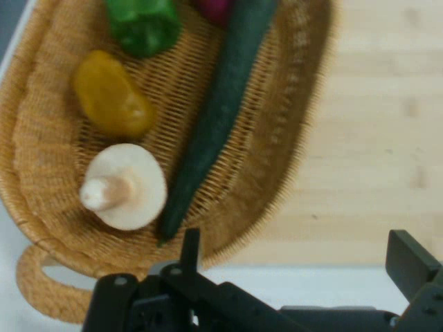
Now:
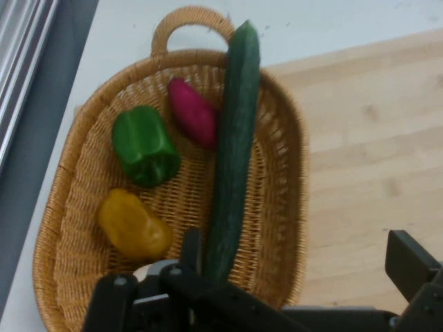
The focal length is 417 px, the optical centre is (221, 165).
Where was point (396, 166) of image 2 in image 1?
[423, 84]
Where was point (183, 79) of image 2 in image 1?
out of view
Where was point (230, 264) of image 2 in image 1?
[213, 159]
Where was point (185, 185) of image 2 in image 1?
[179, 63]
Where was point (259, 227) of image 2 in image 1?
[253, 126]
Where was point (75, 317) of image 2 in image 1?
[32, 185]
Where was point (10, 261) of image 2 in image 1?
out of view
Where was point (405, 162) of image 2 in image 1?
[435, 82]
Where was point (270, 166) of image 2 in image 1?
[283, 58]
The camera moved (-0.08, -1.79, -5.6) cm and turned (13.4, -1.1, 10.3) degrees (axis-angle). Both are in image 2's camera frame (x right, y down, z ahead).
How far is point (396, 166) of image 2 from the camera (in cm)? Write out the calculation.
In image 1: (423, 84)
Lens distortion: small
With the camera's turn undone = (423, 84) rotated by (-13.4, 1.1, -10.3) degrees = (418, 147)
Shift in x = 418 − 396 = 22 px
Pixels from centre = 418 − 221 = 197 px
Depth = (focal length × move right − pixels from centre × move ahead) ÷ shift = (417 × (-0.08) − 197 × (-5.6)) ÷ 22 = (-33.36 − (-1103.2)) ÷ 22 = 1069.84 ÷ 22 = 48.6 cm
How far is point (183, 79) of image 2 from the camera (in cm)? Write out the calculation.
In image 1: out of view, so can't triangulate
Depth ≈ 51.3 cm
